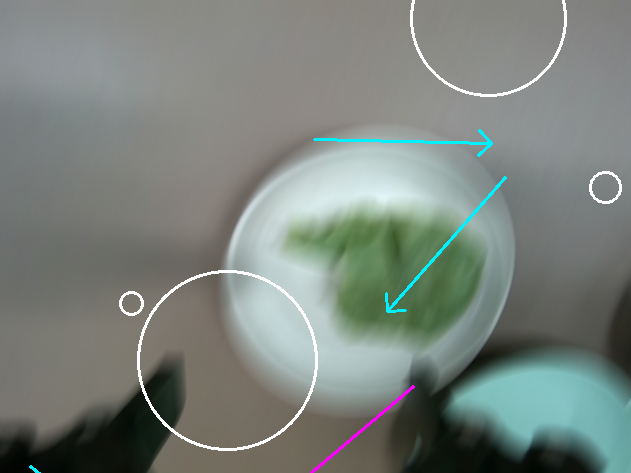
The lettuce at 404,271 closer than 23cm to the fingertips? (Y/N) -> Y
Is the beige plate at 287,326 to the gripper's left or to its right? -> Going by the photo, left.
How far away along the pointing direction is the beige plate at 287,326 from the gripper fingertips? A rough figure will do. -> Something like 12cm.
